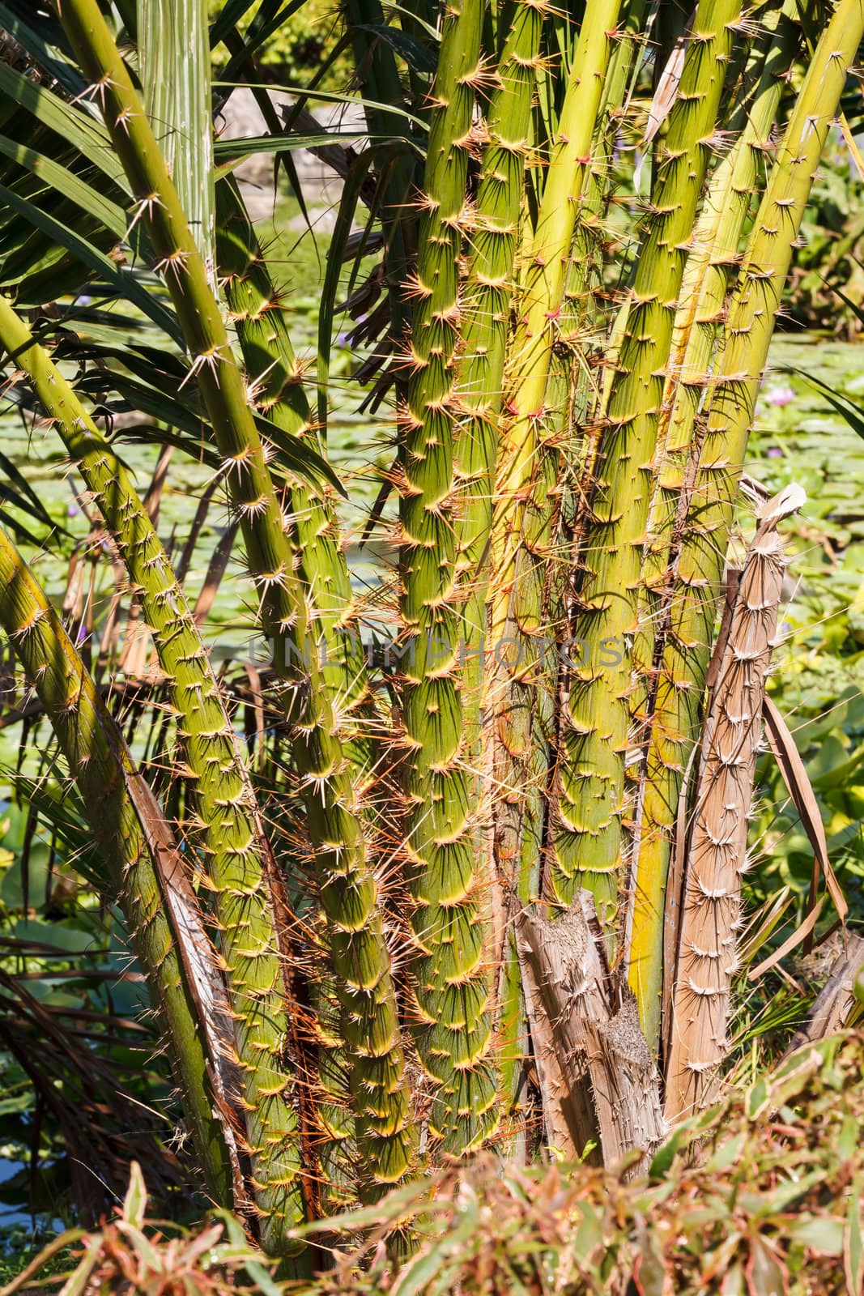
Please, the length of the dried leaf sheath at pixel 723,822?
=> ~0.50 metres
